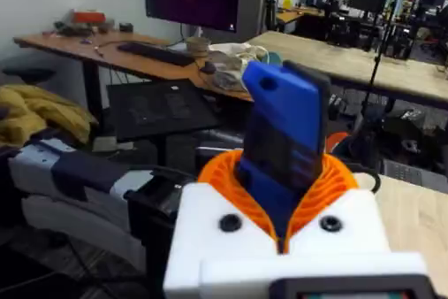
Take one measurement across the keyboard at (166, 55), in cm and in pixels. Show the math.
Actual span ≈ 40.3 cm
Endpoints: (123, 44), (193, 62)
Span in the image = √((193 - 123)² + (62 - 44)²) = 72 px
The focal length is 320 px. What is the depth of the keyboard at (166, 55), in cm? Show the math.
Depth = focal length · actual span / span in the image = 320 · 40.3 / 72 = 179.1 cm
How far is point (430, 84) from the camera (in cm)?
232.0
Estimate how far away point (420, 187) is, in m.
0.880
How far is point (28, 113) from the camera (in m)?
1.289
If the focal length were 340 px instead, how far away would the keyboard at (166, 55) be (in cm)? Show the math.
Depth = focal length · actual span / span in the image = 340 · 40.3 / 72 = 190.3 cm
